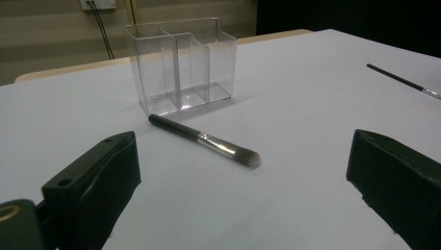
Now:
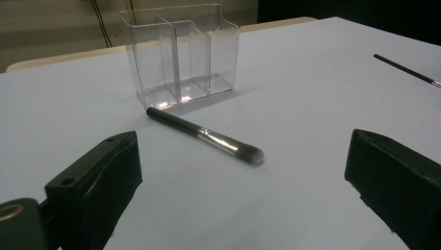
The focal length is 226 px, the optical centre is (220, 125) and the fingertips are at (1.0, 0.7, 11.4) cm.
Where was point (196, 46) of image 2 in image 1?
[195, 57]
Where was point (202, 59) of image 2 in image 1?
[201, 70]
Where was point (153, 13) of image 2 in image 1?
[155, 26]
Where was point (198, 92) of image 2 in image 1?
[197, 100]
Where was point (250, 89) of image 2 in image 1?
[248, 97]
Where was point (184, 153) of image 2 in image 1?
[184, 156]
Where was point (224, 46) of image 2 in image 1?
[222, 57]
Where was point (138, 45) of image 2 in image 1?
[142, 56]
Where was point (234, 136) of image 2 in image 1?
[232, 141]
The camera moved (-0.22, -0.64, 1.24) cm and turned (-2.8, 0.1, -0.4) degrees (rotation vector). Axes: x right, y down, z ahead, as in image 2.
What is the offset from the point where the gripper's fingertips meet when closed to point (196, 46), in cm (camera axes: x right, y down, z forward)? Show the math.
Same point in image 1: (195, 57)
Lens distortion: small
Without the rotation = (195, 57) rotated by (2.8, -0.1, 0.4) degrees = (195, 45)
Parallax in x = 195 - 196 = -1 px, too small to triangulate
Estimated depth ≈ 25.2 cm
Right of the camera = (x - centre x) × depth / focal length = (196 - 220) × 25.2 / 226 = -2.7 cm
Down from the camera = (y - centre y) × depth / focal length = (46 - 125) × 25.2 / 226 = -8.8 cm
From the fingertips = (right, down, depth) - fingertips = (-2.7, -8.8, 25.2) - (1.0, 0.7, 11.4) = (-3.7, -9.5, 13.8) cm
Would the fingertips close on that exact spot? no
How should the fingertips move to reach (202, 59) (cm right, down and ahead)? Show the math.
Same point in image 1: (201, 70)
Lens distortion: small
Without the rotation = (201, 70) rotated by (2.8, -0.1, 0.4) degrees = (201, 58)
Parallax in x = 201 - 202 = -1 px, too small to triangulate
Estimated depth ≈ 26.6 cm
Right of the camera = (x - centre x) × depth / focal length = (202 - 220) × 26.6 / 226 = -2.1 cm
Down from the camera = (y - centre y) × depth / focal length = (59 - 125) × 26.6 / 226 = -7.8 cm
From the fingertips = (right, down, depth) - fingertips = (-2.1, -7.8, 26.6) - (1.0, 0.7, 11.4) = (-3.1, -8.5, 15.2) cm
Would the fingertips close on that exact spot? no
